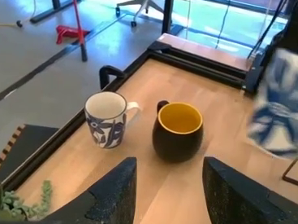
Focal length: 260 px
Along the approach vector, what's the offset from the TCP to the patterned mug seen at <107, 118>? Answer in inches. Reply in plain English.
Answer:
The approach-axis offset between the TCP and the patterned mug seen at <107, 118> is 16.1 in.
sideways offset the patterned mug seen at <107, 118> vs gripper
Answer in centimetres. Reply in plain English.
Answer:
Seen from the wrist camera, the patterned mug seen at <107, 118> is offset from the fingertips by 8.7 cm left.
